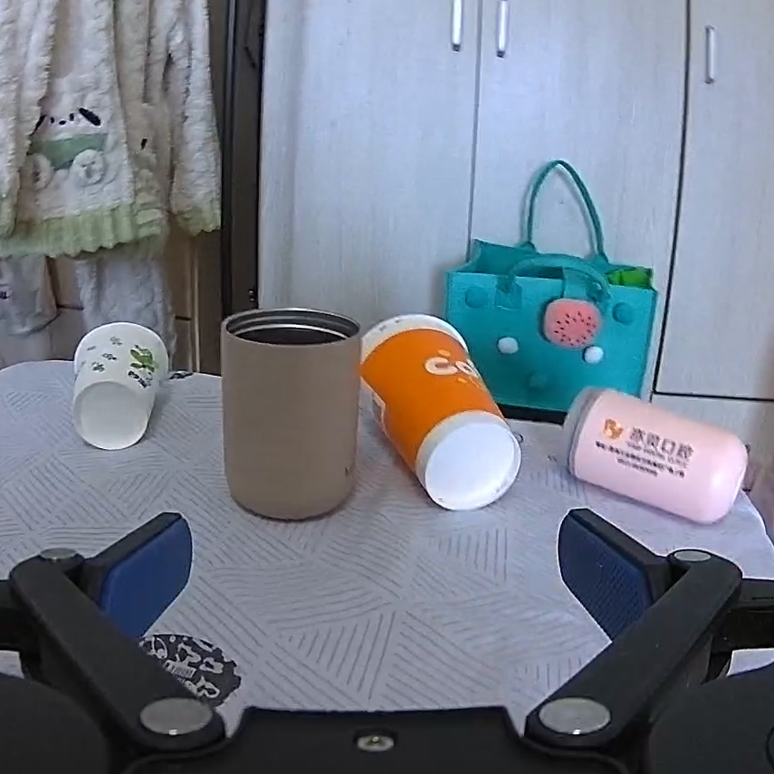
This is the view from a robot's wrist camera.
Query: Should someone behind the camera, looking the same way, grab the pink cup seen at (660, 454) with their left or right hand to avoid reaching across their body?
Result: Right
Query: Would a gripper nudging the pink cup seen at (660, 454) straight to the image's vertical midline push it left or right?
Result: Left
